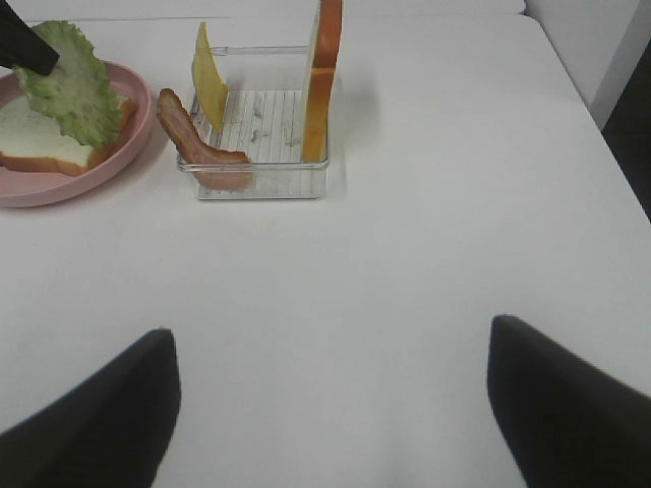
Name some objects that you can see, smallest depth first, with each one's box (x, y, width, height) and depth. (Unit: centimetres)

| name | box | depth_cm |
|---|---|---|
| bread slice | [301, 0, 42, 162] | 41.9 |
| pink plate | [0, 62, 153, 145] | 48.3 |
| bread slice | [0, 96, 136, 80] | 49.6 |
| yellow cheese slice | [192, 22, 37, 110] | 53.0 |

